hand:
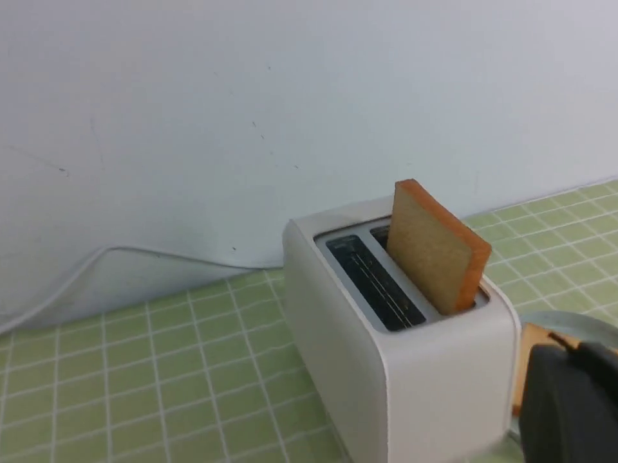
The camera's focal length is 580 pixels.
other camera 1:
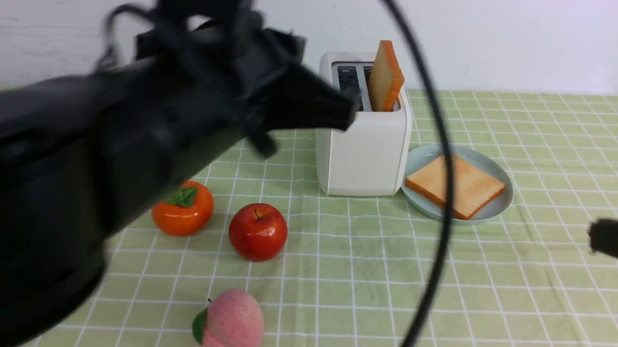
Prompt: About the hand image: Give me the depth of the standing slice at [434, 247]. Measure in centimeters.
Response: 44.8

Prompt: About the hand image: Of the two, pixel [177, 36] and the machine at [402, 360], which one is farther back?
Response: pixel [177, 36]

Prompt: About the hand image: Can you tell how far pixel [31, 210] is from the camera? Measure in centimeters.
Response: 63.1

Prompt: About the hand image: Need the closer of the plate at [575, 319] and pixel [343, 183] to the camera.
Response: plate at [575, 319]

